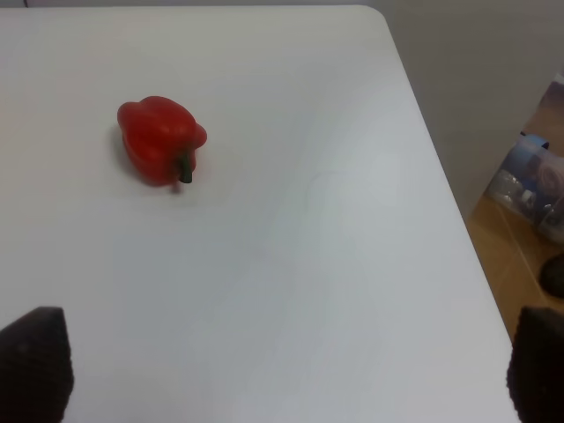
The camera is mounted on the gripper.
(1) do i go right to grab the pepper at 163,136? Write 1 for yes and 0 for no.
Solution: 0
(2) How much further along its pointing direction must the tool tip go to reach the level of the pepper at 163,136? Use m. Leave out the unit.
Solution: 0.292
